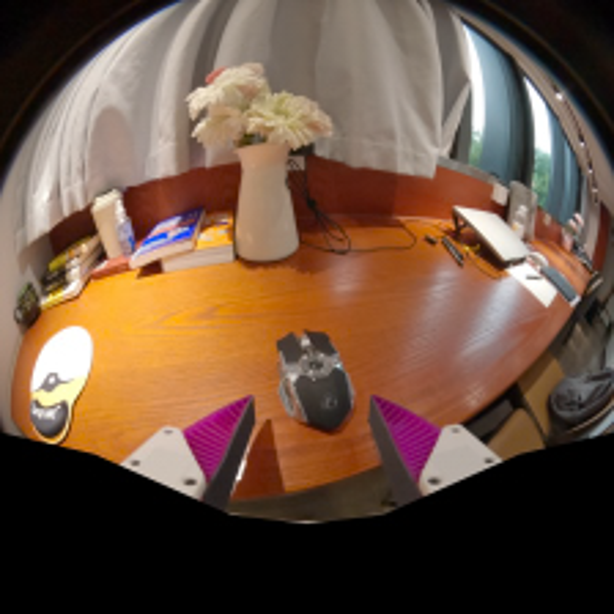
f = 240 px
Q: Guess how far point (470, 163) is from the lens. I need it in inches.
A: Depth: 27.4 inches.
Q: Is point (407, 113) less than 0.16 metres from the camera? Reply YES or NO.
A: NO
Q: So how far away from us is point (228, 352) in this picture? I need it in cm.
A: Close to 28.1 centimetres.
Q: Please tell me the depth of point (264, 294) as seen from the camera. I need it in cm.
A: The depth is 37.2 centimetres.
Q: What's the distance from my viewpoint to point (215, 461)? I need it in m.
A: The depth is 0.081 metres.
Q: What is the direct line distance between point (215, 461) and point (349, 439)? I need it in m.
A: Approximately 0.158 metres.
